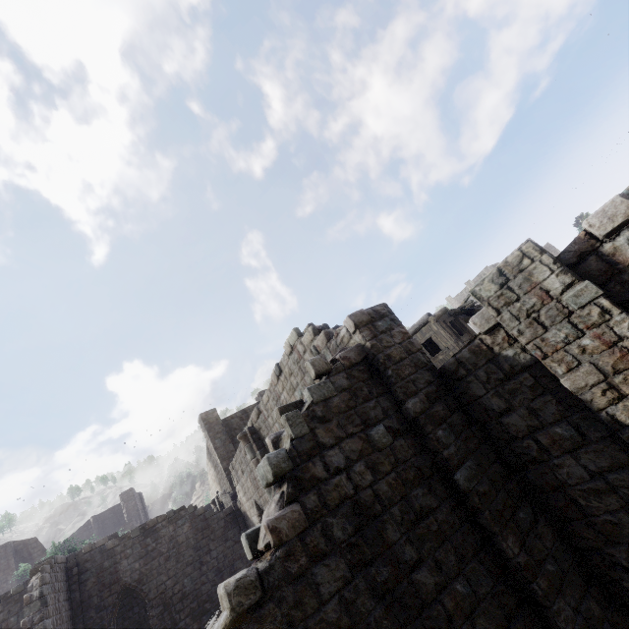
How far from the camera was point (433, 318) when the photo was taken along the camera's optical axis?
16.7 meters

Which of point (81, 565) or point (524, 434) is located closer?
point (524, 434)

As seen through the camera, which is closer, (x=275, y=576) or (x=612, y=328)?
(x=275, y=576)

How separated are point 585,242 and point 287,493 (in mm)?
6191

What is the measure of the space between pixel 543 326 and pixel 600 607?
177 inches

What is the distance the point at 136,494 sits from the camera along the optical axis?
1594 inches

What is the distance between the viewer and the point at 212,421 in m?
24.0

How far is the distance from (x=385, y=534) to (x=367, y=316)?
4.13 m

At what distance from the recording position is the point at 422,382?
6.63 m

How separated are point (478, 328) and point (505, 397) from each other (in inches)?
54.9

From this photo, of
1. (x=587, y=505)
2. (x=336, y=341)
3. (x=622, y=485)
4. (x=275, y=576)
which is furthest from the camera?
(x=336, y=341)

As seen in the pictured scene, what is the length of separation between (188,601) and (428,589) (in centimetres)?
1989

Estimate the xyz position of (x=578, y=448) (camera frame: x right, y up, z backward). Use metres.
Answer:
(4.47, -2.27, -5.33)

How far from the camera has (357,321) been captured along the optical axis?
23.3 ft

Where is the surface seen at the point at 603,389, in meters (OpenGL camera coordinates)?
(4.37, -1.14, -4.75)

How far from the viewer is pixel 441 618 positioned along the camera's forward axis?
4.46m

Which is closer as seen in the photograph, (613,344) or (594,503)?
(613,344)

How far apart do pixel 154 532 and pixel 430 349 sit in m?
20.1

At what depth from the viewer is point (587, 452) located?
5250mm

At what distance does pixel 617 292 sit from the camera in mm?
4859

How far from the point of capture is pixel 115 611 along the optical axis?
54.5 feet

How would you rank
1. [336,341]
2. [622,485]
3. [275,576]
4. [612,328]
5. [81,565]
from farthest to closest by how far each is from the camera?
[81,565] > [336,341] > [622,485] > [612,328] > [275,576]

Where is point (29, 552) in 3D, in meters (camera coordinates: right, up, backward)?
(-28.60, -23.95, -31.61)
